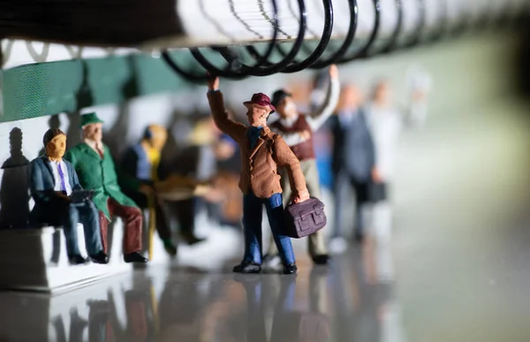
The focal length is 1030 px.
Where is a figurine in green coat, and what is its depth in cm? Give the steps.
Location: (107, 187)
Opposite edges: (82, 117), (139, 262)
Size in pixels = sqrt((139 - 82)^2 + (262 - 117)^2) = 156 px
Actual size: about 1.8 cm
Depth = focal length * actual size / size in pixels = 1030 * 1.8 / 156 = 11.9 cm
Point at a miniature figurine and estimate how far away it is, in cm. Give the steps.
Location: (304, 150)
Opposite edges: (313, 260), (332, 65)
Size in pixels = sqrt((332 - 313)^2 + (260 - 65)^2) = 196 px
Actual size: about 2.3 cm
Depth = focal length * actual size / size in pixels = 1030 * 2.3 / 196 = 12.1 cm
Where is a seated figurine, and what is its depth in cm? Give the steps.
Location: (64, 200)
Opposite edges: (45, 134), (93, 262)
Size in pixels = sqrt((93 - 45)^2 + (262 - 134)^2) = 137 px
Actual size: about 1.5 cm
Depth = focal length * actual size / size in pixels = 1030 * 1.5 / 137 = 11.3 cm
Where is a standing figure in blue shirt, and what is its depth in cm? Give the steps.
Location: (261, 177)
Opposite edges: (216, 78), (283, 272)
Size in pixels = sqrt((283 - 216)^2 + (272 - 78)^2) = 205 px
Actual size: about 2.2 cm
Depth = focal length * actual size / size in pixels = 1030 * 2.2 / 205 = 11.1 cm
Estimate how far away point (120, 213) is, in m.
0.12
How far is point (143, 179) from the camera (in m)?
0.13
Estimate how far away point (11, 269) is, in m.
0.12
